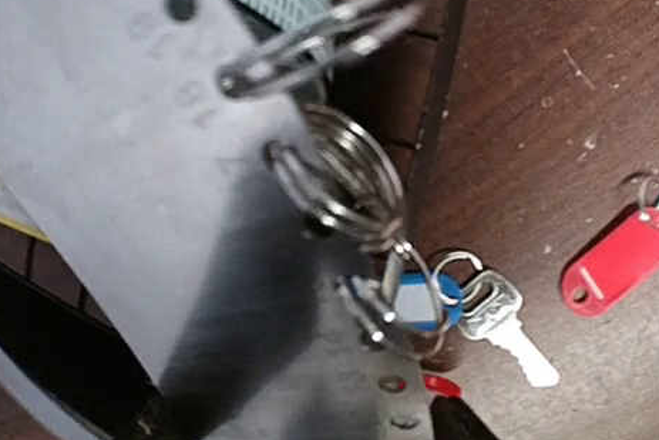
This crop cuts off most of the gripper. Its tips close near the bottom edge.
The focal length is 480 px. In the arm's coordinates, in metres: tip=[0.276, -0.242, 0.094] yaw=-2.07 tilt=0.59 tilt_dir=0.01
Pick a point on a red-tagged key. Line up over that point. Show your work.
Red-tagged key: at (635, 249)
Spot straight below the gripper: (306, 419)
Error right in the picture ≈ 0.096 m
Error up in the picture ≈ 0.028 m
Picture right, in the arm's axes = (cos(yaw), sin(yaw)) = (cos(-2.07), sin(-2.07)) = (-0.479, -0.878)
Picture up, in the arm's axes = (-sin(yaw), cos(yaw)) = (0.878, -0.479)
Move = error right * picture right + error up * picture up = 0.096 * (-0.479, -0.878) + 0.028 * (0.878, -0.479) = (-0.021, -0.098) m
New position = tip + move = (0.276, -0.242) + (-0.021, -0.098) = (0.255, -0.340) m
Length of the move = sqrt((-0.021)^2 + (-0.098)^2) = 0.100 m
Lined up before the move (within 0.02 m)? 0.100 >= 0.02, so no
